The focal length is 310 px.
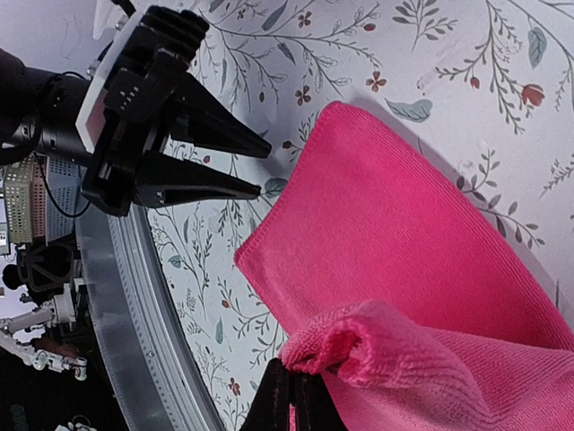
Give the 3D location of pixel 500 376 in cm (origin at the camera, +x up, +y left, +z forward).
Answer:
(-5.7, -7.4, 7.8)

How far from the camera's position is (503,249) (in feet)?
0.371

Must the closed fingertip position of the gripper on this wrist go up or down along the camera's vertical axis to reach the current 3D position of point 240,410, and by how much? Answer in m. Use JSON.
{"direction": "down", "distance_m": 0.141}

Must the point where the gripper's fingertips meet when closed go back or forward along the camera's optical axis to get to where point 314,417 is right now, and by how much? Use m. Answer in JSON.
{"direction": "back", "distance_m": 0.034}

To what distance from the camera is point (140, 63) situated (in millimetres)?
89

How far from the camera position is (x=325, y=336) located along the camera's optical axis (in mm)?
80

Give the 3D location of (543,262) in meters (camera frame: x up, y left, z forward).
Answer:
(-0.022, -0.116, 0.105)

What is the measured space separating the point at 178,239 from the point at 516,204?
300 millimetres

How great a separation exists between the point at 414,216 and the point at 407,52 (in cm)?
9.2

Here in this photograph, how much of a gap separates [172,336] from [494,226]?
0.364 m

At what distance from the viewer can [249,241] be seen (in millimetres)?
222

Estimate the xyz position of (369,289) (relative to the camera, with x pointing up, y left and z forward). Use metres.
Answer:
(-0.042, -0.045, 0.161)

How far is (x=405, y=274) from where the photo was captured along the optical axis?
0.484 ft

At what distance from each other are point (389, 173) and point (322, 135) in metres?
0.045

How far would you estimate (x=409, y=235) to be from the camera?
0.146m

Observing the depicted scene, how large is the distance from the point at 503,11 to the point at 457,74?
4.7 centimetres

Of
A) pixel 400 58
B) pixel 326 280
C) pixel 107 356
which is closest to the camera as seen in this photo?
pixel 400 58

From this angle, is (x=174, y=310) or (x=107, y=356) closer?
(x=174, y=310)

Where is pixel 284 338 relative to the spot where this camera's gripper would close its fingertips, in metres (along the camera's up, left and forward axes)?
(-0.040, 0.004, 0.121)

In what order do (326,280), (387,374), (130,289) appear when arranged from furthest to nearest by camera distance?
(130,289) > (326,280) > (387,374)

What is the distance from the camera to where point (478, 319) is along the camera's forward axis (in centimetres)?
12.0

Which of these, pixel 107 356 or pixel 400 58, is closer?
pixel 400 58

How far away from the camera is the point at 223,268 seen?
0.260 metres

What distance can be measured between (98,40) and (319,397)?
2.433ft

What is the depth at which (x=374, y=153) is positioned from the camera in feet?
0.506

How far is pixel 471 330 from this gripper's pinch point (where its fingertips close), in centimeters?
9.1

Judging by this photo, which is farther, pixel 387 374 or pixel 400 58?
pixel 400 58
